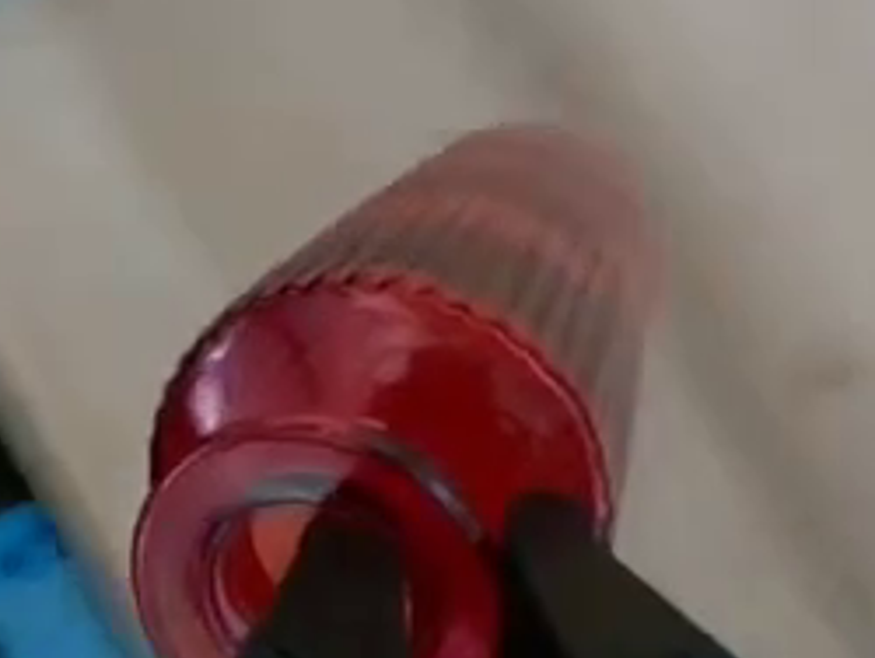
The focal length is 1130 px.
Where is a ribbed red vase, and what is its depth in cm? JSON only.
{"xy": [418, 369], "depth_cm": 10.6}
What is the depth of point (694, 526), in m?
0.314
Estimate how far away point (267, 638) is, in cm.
7.6
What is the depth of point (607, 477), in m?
0.108
